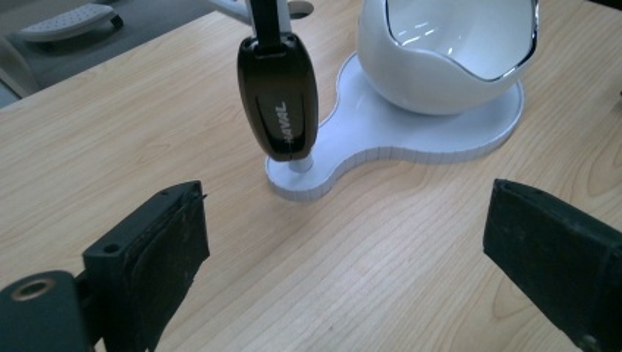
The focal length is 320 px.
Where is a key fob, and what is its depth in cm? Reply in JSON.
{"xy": [275, 69], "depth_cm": 15.5}
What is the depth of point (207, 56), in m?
0.376
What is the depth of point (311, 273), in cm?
21.9
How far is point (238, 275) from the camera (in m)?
0.223
